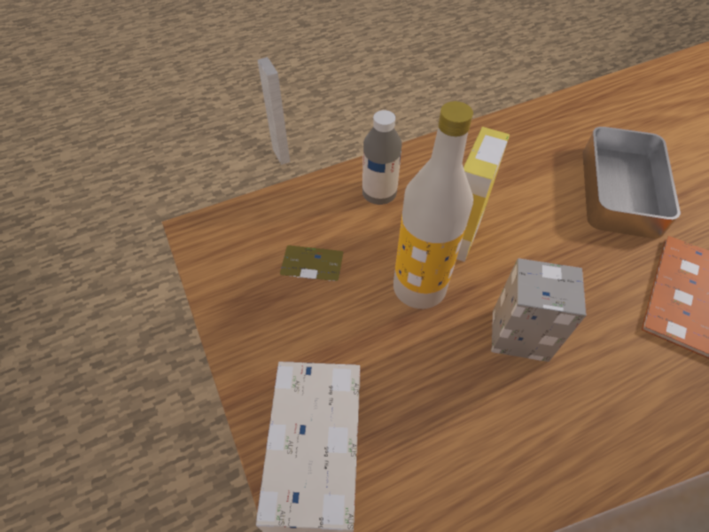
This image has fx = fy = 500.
How far do you reckon the tray at (629, 183) is from the box at (538, 309)? (in cm) Roughly is fine. 41 centimeters
Say how far the spot at (195, 524) is from the bottle at (381, 160). (in cm) Roughly is fine. 118 centimeters
What's the depth of the spot at (98, 277) in this frame? (in cm) Roughly is fine. 182 centimeters
Which object has the greater depth, the box at (538, 309) or the bottle at (381, 160)? the bottle
